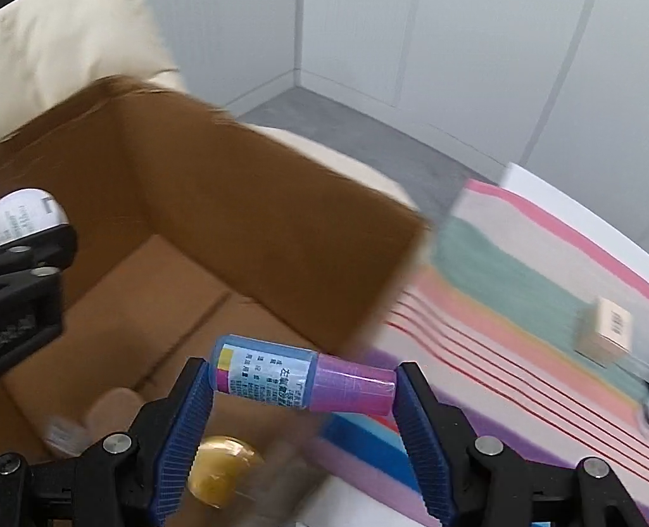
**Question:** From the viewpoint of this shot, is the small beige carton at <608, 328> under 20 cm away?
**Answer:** Nope.

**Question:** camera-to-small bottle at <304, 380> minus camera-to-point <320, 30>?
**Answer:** -111.5 cm.

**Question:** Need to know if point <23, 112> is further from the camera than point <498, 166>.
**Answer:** Nope.

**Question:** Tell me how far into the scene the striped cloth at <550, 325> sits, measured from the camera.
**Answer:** 37.4 cm.

